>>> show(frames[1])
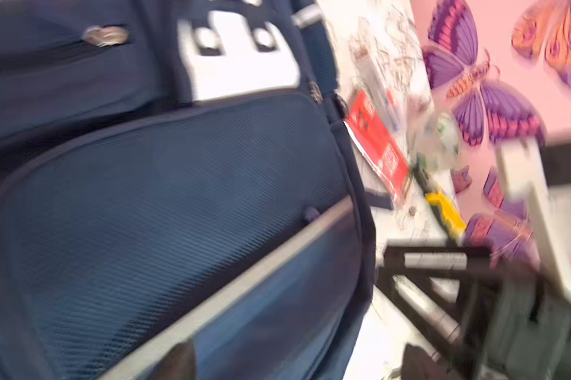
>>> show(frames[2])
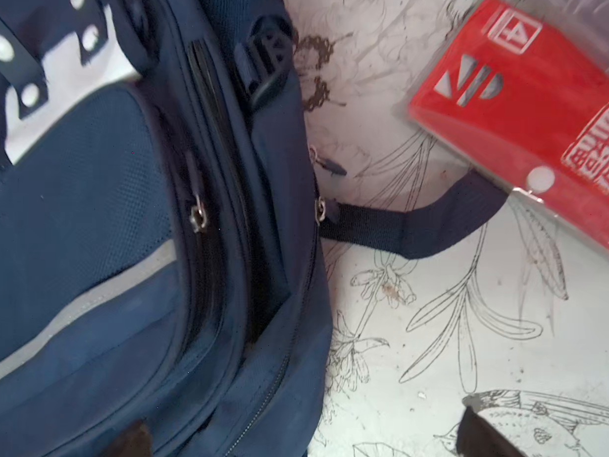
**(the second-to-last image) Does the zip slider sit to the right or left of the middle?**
Left

